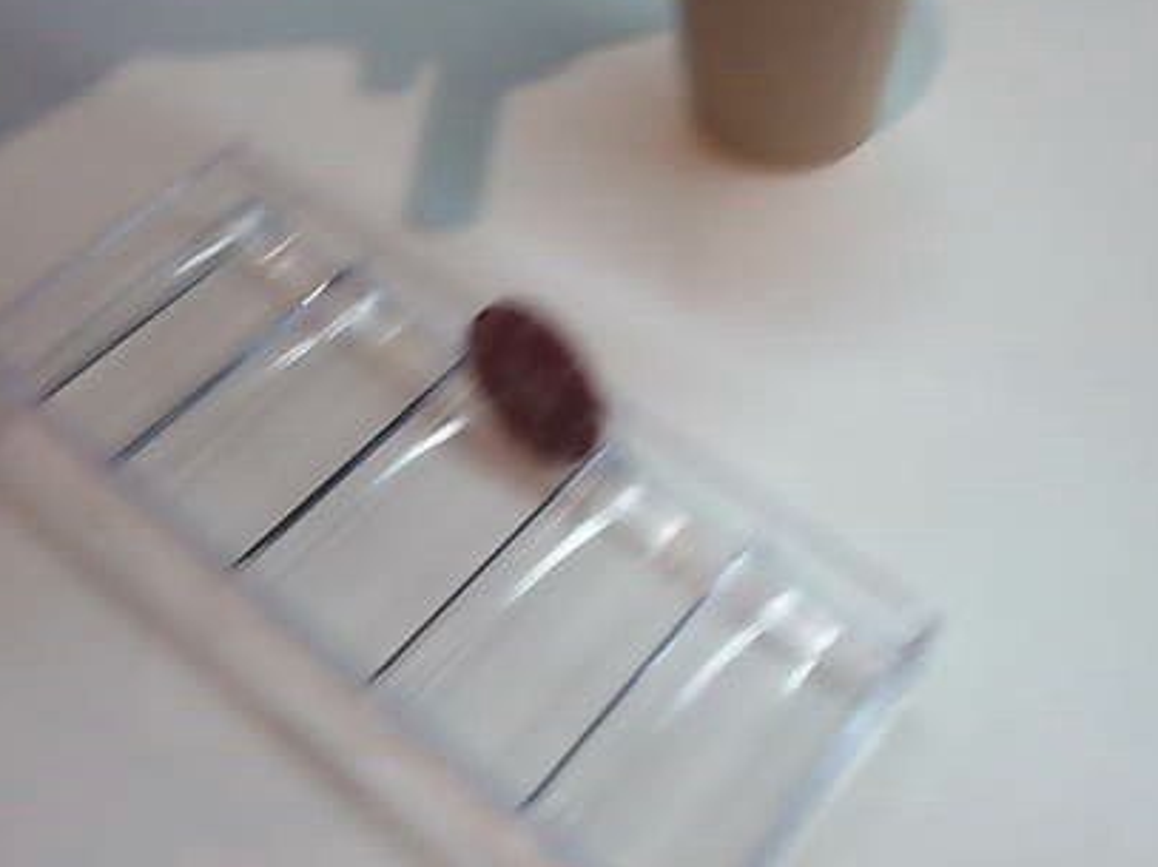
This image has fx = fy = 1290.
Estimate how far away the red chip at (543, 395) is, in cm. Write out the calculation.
True size ≈ 3.6 cm
Edge pixels: (491, 308), (580, 457)
Apparent size = sqrt((580 - 491)^2 + (457 - 308)^2) = 174 px
Distance = focal length * true size / apparent size = 1290 * 3.6 / 174 = 26.7 cm
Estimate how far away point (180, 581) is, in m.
0.273
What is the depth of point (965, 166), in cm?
33.6
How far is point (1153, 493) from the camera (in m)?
0.282
